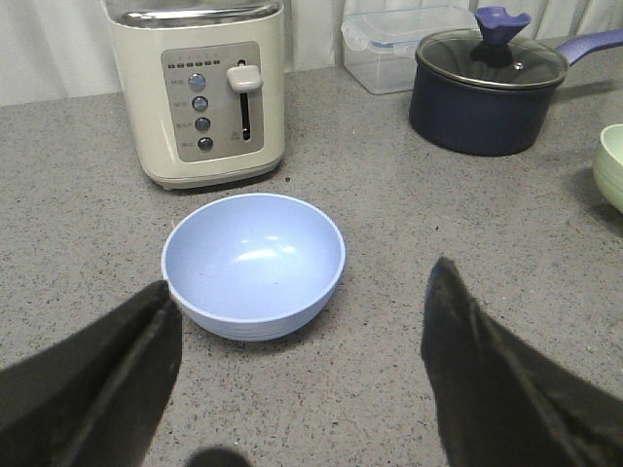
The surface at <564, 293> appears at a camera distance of 40 centimetres.
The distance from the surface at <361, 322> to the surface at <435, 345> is 27 centimetres.
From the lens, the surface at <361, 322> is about 37 centimetres away.
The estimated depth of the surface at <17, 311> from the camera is 37 centimetres.
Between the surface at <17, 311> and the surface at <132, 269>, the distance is 9 centimetres.
